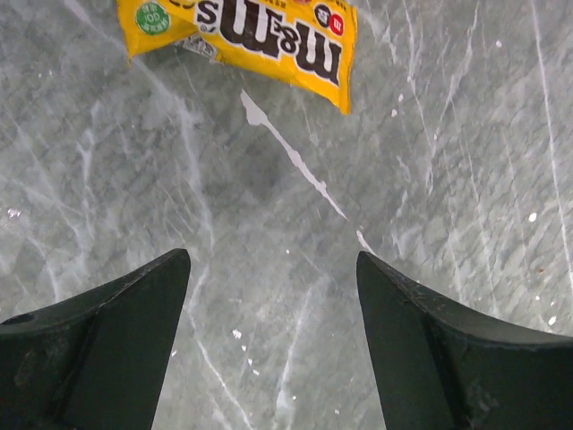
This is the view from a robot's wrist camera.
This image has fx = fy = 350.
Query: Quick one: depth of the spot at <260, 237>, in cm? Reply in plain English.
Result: 21.6 centimeters.
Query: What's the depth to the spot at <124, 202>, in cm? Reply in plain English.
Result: Approximately 19.3 centimeters.
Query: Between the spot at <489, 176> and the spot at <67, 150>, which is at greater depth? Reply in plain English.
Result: I'd go with the spot at <489, 176>.
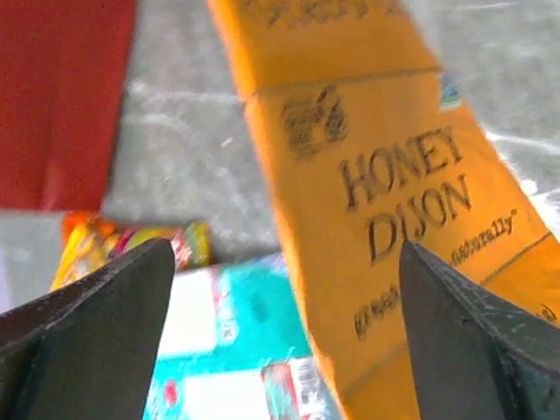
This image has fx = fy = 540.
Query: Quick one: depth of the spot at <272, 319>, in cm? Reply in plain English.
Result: 38.9 centimeters.
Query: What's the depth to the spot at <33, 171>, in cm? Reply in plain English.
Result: Approximately 43.3 centimeters.
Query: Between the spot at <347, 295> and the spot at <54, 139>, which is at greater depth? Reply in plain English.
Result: I'd go with the spot at <54, 139>.
